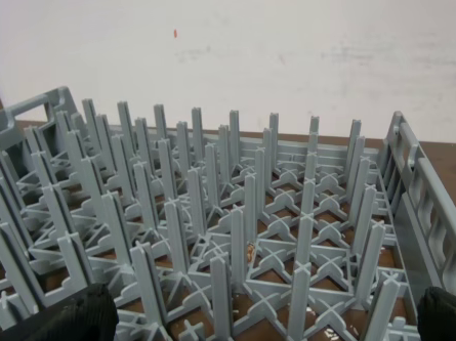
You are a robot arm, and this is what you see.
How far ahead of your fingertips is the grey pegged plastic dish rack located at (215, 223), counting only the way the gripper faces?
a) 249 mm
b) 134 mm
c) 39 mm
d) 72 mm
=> a
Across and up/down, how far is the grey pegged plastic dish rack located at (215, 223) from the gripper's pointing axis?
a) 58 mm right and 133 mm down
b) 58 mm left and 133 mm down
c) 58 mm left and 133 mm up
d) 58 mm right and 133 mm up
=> b
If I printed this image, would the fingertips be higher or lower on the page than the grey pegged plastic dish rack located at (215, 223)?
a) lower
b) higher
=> a
